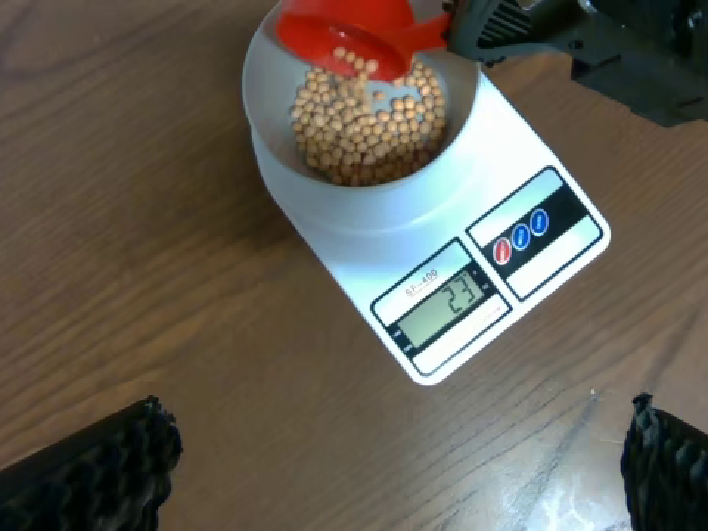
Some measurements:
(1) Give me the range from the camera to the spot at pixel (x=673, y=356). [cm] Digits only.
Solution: 27.4
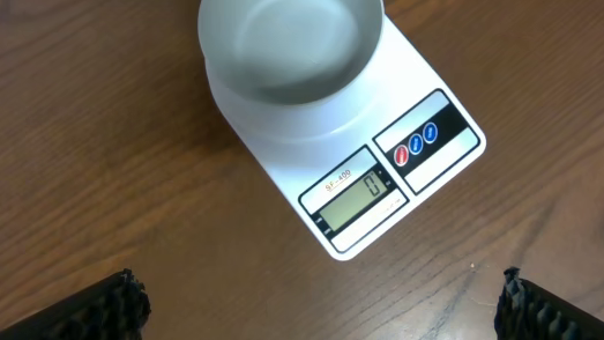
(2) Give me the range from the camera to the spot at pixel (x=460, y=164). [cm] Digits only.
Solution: 28.2
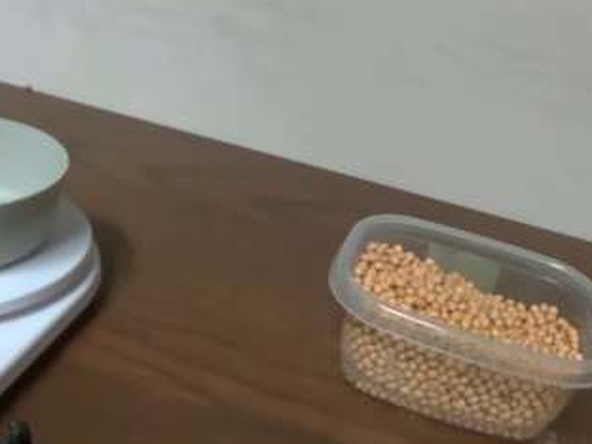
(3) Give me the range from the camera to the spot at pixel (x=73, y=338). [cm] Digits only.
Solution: 35.1
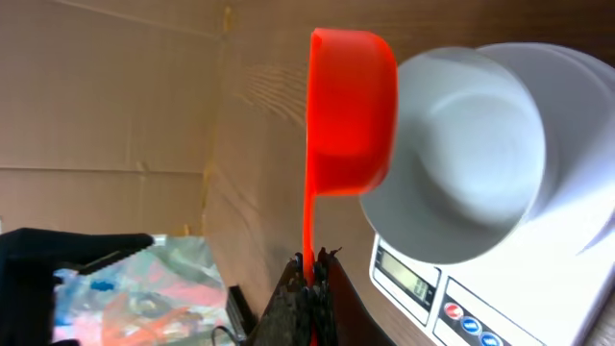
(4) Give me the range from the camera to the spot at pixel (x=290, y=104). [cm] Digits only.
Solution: 49.4
